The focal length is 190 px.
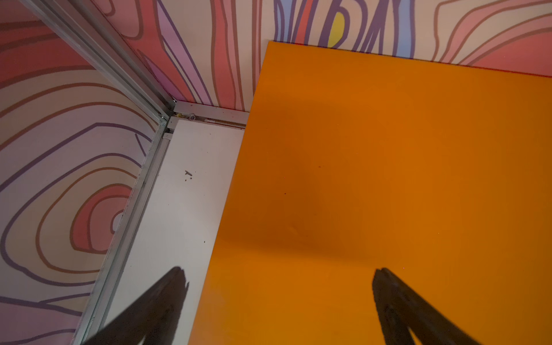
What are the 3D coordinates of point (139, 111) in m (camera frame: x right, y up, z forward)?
(-0.223, 0.089, 0.314)

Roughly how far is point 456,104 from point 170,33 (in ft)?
0.98

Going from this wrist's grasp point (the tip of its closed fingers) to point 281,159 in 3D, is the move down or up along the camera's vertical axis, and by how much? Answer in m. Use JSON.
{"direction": "up", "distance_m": 0.058}

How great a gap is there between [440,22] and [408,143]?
9.8 centimetres

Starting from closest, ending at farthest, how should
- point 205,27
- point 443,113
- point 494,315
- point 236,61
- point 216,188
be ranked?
point 494,315
point 443,113
point 205,27
point 236,61
point 216,188

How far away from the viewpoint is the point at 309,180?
0.496ft

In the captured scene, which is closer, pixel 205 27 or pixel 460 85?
pixel 460 85

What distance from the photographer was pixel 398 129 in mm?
161

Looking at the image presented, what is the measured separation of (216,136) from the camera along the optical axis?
29.7 cm

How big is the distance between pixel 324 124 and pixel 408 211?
9.0 centimetres

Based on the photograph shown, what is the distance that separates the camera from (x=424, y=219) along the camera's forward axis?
0.461ft

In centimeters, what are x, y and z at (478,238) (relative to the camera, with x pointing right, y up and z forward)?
(14.2, -4.6, 13.6)

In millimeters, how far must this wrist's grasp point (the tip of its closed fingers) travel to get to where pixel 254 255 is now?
45

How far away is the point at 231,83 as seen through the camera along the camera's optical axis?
27.3 cm

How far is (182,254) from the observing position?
9.90 inches

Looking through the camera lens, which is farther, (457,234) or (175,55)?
(175,55)

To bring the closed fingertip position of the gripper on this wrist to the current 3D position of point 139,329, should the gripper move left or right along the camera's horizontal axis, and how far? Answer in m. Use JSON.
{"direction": "left", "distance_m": 0.046}

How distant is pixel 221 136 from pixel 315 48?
175mm

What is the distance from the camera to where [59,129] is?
8.42 inches

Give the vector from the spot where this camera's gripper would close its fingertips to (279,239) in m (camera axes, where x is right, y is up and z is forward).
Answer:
(0.002, 0.004, 0.044)

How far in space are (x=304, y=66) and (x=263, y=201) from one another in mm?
126

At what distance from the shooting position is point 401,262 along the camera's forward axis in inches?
5.23

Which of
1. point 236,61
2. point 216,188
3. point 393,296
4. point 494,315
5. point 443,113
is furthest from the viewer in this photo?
point 216,188

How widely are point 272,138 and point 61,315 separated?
0.34 metres

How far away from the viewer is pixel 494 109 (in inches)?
6.45

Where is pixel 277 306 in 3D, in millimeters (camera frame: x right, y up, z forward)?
(1, -84, 128)

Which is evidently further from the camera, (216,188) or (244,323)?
(216,188)
